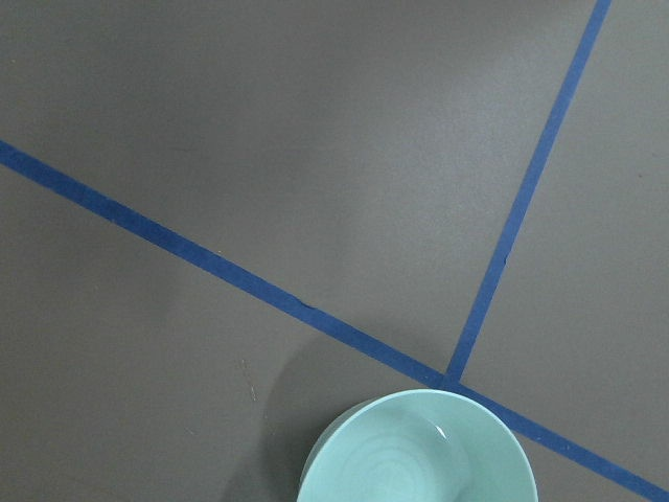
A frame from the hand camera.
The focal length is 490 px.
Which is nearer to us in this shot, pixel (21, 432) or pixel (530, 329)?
Pixel (21, 432).
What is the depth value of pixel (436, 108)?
About 29.2 cm.
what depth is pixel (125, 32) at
About 25.4 cm.
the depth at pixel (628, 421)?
About 30.2 cm.
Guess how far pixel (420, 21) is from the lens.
About 29.5 cm.
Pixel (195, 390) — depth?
About 24.4 cm.
